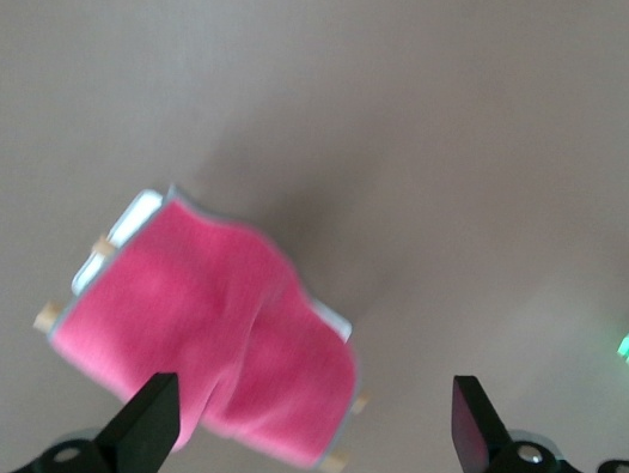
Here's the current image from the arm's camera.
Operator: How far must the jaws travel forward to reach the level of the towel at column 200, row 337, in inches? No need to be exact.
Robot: 5
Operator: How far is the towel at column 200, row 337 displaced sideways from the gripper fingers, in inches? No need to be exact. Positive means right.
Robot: -3
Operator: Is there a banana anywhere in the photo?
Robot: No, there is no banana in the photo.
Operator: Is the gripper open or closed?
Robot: It is open.
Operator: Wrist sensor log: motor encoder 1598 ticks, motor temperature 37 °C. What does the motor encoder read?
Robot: 1598 ticks
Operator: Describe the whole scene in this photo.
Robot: A bright pink cloth with a grey edge is draped over a pale object with light wooden-looking pegs sticking out at its sides, all on a plain grey-brown surface. Two dark gripper fingers reach in from the bottom of the view. A small bright green spot shows at the right edge.
